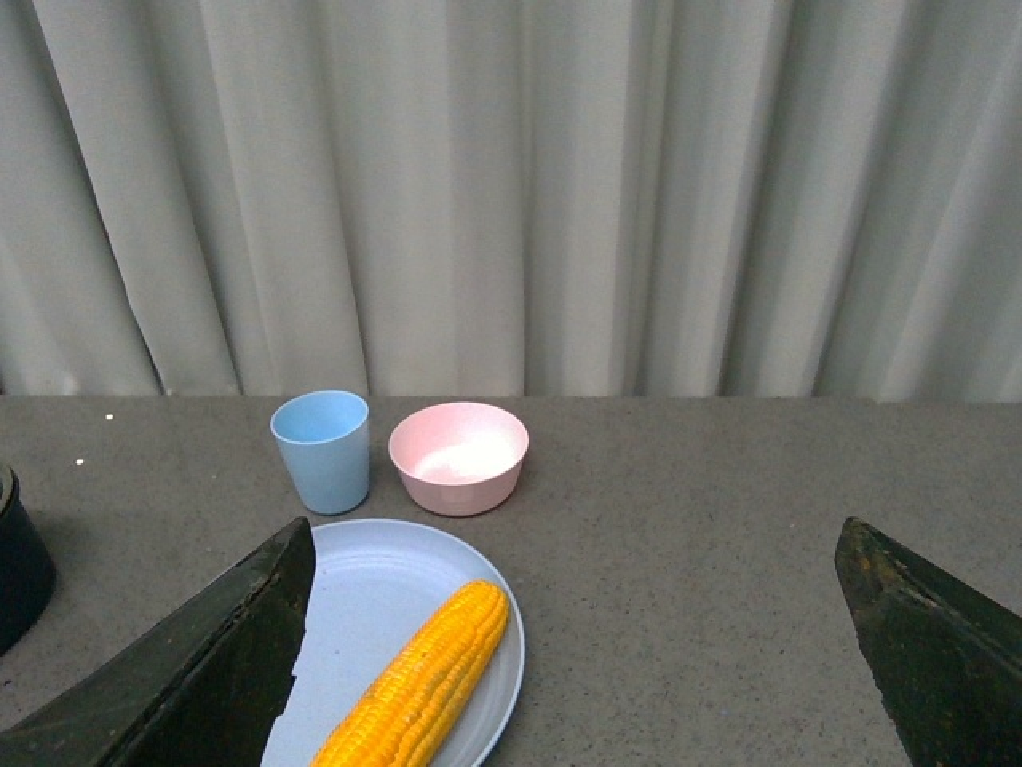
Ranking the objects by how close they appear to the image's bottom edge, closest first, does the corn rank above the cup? Yes.
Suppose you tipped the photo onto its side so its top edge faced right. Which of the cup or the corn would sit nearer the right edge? The cup.
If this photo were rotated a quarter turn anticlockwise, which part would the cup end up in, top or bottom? Bottom.
